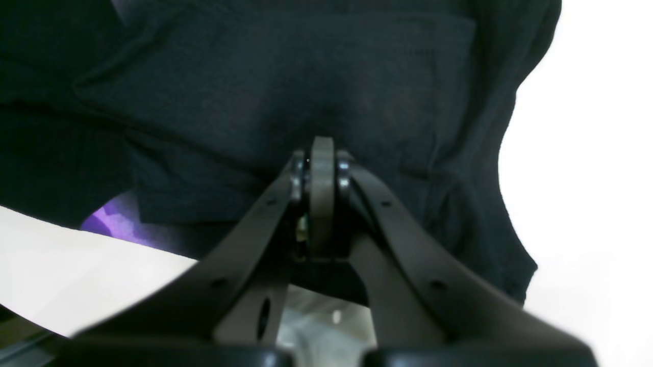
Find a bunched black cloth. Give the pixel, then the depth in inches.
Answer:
(x=254, y=76), 7 in
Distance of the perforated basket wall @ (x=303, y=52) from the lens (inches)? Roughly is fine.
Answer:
Not in the image.
